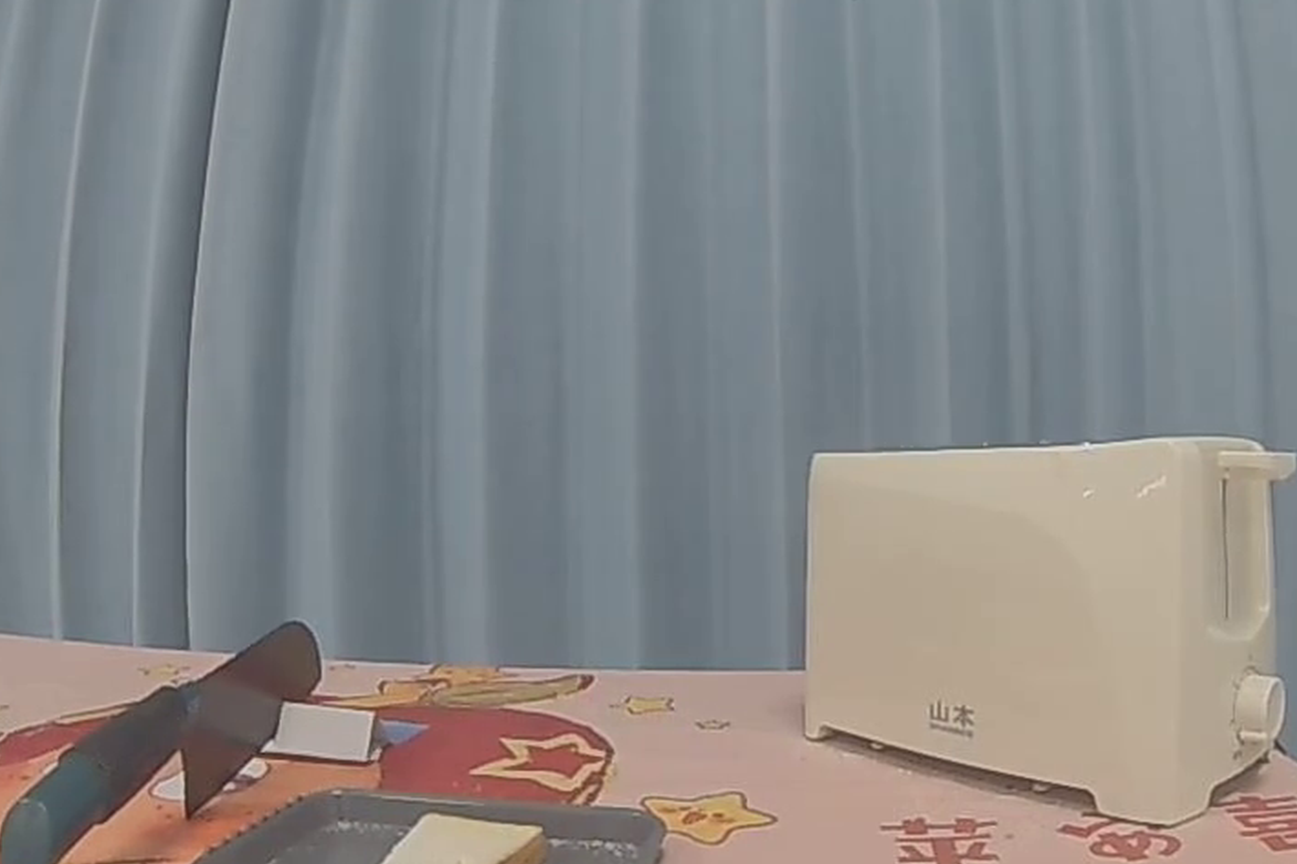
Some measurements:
Where is the cream toaster relative to the teal handle in the image, left or right?
[A] right [B] left
[A] right
Is the width of the cream toaster shorter than 0.3 m?
[A] No [B] Yes
[B] Yes
In the image, to move the teal handle to the cream toaster, is the direction down or up?
[A] down [B] up
[B] up
